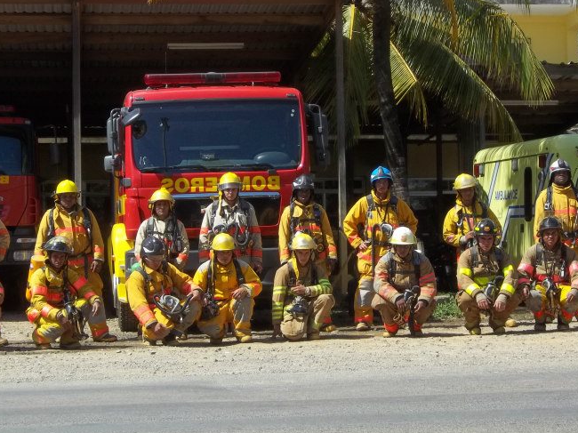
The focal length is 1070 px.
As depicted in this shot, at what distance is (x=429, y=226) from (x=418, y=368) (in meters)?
14.6

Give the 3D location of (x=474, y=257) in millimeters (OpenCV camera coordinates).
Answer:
(2113, 466, 12282)

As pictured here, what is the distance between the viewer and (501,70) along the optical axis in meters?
17.2

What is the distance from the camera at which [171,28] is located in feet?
56.6

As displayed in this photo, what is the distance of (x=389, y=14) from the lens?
15.5m

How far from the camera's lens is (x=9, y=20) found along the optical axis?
16.2m

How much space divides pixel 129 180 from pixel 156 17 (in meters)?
4.74

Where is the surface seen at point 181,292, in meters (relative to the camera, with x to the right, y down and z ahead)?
(-1.18, 0.83, 11.75)

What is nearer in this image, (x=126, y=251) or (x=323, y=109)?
(x=126, y=251)

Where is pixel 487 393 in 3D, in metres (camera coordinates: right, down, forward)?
(1.48, 1.32, 8.06)

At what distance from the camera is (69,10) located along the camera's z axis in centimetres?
1585

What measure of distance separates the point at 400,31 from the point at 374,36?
275 centimetres

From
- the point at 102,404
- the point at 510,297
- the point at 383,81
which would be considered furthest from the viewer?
the point at 383,81

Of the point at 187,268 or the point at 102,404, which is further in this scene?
the point at 187,268

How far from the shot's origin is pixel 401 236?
1194 cm

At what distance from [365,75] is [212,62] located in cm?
339

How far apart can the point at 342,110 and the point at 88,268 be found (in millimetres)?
4889

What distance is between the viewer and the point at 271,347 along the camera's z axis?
11354 millimetres

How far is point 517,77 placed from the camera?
58.2 feet

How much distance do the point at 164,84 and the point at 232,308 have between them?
3.17 meters

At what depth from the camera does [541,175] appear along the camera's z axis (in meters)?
15.8

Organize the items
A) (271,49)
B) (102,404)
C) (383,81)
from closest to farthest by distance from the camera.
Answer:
1. (102,404)
2. (383,81)
3. (271,49)

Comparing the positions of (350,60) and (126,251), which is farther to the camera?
(350,60)
